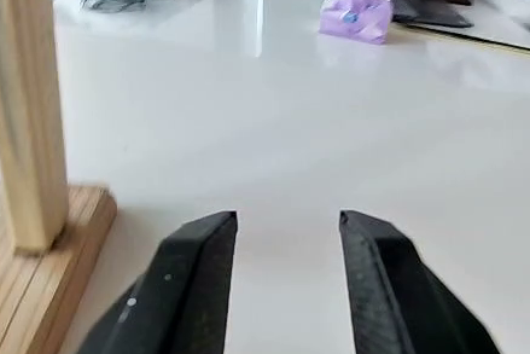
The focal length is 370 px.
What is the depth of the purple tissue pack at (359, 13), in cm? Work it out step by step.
Actual size ≈ 11.7 cm
Opposite edges: (323, 6), (390, 20)
Size in the image = sqrt((390 - 323)^2 + (20 - 6)^2) = 68 px
Distance from the camera = focal length * actual size / size in the image = 370 * 11.7 / 68 = 63.7 cm
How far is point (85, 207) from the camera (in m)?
0.230
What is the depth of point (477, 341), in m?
0.061
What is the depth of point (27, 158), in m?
0.174
